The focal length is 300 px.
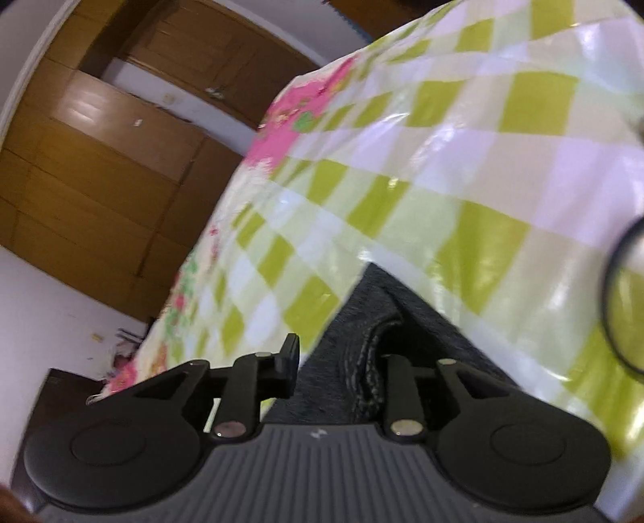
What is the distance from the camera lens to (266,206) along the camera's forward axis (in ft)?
1.452

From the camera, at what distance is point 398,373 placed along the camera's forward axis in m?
0.079

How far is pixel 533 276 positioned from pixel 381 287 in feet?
0.325

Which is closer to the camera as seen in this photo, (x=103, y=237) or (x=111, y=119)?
(x=111, y=119)

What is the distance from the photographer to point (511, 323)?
0.115m

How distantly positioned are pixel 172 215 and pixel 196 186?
28.7cm

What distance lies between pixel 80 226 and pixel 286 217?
2418 millimetres

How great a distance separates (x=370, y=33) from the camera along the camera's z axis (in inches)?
40.70

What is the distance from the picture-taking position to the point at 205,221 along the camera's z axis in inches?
87.61

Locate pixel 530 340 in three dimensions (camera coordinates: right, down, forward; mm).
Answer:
(91, 30, 103)

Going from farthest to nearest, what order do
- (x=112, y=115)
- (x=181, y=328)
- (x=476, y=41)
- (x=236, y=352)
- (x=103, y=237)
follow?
(x=103, y=237) → (x=112, y=115) → (x=181, y=328) → (x=236, y=352) → (x=476, y=41)

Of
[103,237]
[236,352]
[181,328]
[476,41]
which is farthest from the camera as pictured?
[103,237]

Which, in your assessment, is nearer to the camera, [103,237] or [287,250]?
[287,250]

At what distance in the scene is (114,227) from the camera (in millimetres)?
1981

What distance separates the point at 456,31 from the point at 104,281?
276.1 cm

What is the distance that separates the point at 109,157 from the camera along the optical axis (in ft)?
5.761

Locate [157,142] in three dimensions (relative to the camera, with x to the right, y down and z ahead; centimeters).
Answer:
(-119.9, -96.2, 186.4)

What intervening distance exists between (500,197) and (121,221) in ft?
8.198

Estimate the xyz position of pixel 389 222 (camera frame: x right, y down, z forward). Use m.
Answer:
(0.054, -0.037, 0.221)

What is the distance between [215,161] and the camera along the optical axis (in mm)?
2089

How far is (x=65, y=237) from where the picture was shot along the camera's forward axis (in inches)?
72.43

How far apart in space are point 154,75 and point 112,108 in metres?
0.699

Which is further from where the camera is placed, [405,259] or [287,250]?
[287,250]
